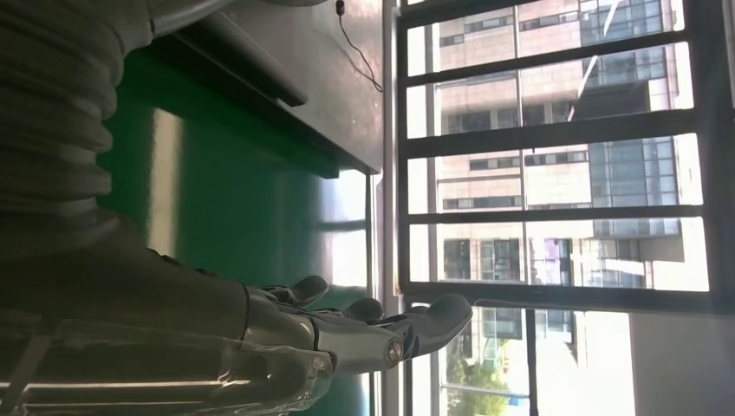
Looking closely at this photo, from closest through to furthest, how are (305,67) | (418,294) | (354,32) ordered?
(305,67), (354,32), (418,294)

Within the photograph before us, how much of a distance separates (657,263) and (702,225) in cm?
26.4

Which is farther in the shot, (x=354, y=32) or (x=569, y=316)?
(x=569, y=316)

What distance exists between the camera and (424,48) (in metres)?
2.742

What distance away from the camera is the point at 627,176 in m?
2.021

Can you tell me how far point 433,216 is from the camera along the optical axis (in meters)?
2.519

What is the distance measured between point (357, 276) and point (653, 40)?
238.5 centimetres

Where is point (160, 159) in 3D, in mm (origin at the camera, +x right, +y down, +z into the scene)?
(-172, -45, 311)

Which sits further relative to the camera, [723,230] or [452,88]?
[452,88]

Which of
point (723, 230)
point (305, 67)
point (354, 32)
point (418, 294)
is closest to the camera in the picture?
point (305, 67)

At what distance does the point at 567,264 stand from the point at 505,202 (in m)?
0.499

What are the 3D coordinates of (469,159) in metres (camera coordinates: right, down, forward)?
(0.681, -0.351, 2.462)

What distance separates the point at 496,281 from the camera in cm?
226.6

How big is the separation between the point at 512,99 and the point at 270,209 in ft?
7.629

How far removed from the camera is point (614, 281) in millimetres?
1962

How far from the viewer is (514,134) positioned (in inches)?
92.11

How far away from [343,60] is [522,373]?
85.69 inches

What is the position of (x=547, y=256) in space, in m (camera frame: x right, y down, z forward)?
(1.048, 0.254, 2.150)

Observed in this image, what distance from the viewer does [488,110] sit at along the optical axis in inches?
96.50

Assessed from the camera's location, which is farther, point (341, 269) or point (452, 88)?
point (452, 88)

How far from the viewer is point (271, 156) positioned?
0.452m

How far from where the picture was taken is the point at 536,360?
2.117m

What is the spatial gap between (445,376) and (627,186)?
60.41 inches
